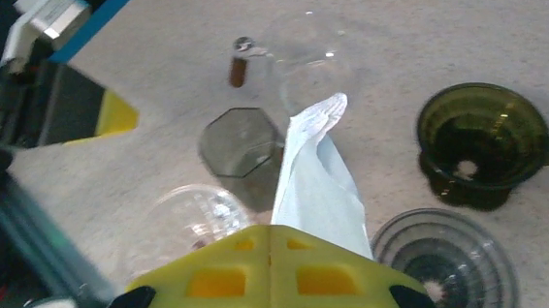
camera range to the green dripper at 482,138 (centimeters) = 37.9
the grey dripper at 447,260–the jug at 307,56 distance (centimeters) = 31.5
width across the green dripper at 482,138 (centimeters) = 11.9
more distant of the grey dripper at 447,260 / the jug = jug
